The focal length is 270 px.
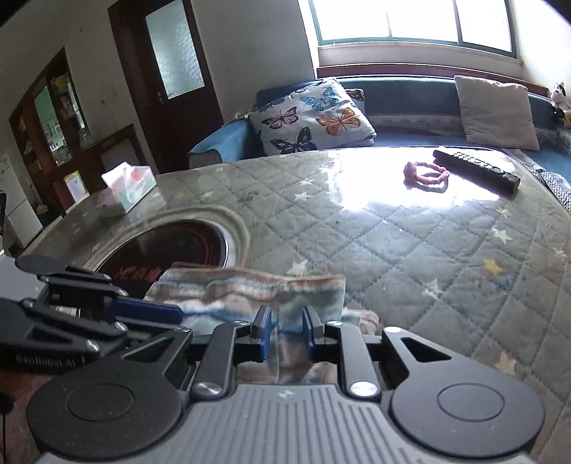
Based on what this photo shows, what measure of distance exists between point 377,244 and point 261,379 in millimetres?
180

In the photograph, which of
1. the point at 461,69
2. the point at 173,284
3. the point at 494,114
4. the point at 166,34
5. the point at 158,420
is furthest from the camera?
the point at 166,34

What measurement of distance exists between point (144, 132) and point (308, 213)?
2.499m

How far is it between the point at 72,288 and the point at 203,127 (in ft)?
7.861

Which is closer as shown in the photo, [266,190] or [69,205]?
[266,190]

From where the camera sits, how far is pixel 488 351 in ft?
0.477

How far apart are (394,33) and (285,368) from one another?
2.770m

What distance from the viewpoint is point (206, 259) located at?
30.9 centimetres

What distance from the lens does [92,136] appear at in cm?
220.3

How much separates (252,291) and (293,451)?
17.3 cm

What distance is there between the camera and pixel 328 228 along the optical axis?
30.3cm

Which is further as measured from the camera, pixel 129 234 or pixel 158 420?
pixel 129 234

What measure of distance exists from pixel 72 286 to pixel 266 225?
0.775ft

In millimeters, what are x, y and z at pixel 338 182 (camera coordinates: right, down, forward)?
(79, -96, 385)

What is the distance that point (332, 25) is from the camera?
1.806 m

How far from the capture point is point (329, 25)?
5.935ft

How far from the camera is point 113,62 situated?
5.433 feet

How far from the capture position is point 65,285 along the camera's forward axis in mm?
139

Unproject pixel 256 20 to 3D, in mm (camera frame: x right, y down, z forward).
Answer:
(-212, -1615, 1373)

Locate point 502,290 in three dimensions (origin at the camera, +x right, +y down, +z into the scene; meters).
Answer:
(0.198, 0.040, 0.180)

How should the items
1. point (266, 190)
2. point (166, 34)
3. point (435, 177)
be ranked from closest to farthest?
point (435, 177), point (266, 190), point (166, 34)

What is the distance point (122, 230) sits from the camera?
16.84 inches

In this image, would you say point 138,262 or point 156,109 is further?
point 156,109
